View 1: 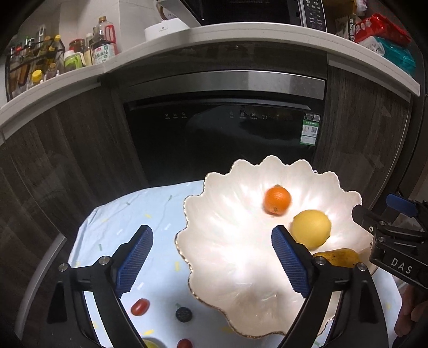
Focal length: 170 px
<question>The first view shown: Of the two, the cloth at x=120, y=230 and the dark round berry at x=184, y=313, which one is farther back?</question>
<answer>The cloth.</answer>
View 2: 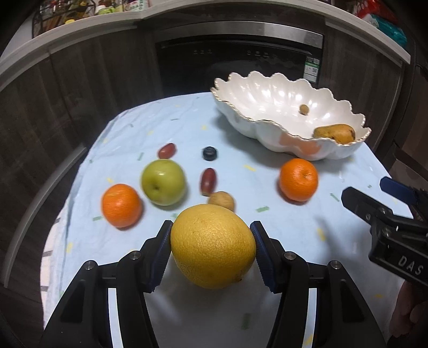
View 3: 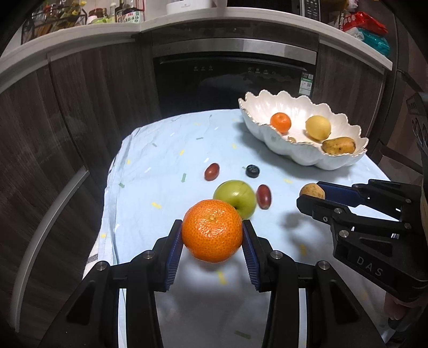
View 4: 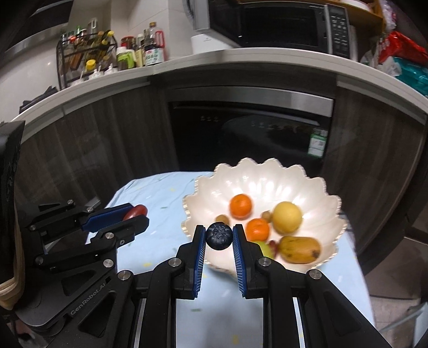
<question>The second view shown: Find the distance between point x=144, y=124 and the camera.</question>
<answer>About 11.5 inches.</answer>
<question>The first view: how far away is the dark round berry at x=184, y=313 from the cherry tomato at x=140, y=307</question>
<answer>About 2.3 inches.</answer>
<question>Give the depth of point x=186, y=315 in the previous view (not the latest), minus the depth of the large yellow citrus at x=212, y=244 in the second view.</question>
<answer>1.2 inches.</answer>
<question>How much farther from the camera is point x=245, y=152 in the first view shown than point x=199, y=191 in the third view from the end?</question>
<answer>10.2 inches.</answer>
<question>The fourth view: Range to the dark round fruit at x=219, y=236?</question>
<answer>About 4.4 inches.</answer>
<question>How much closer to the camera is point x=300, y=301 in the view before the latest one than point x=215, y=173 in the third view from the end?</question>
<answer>2.9 inches.</answer>
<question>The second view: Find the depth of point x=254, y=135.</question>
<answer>About 7.9 inches.</answer>
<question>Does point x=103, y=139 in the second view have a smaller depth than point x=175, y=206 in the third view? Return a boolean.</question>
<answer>False</answer>
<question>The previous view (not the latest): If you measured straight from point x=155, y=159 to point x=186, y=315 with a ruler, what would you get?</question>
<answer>About 9.3 inches.</answer>
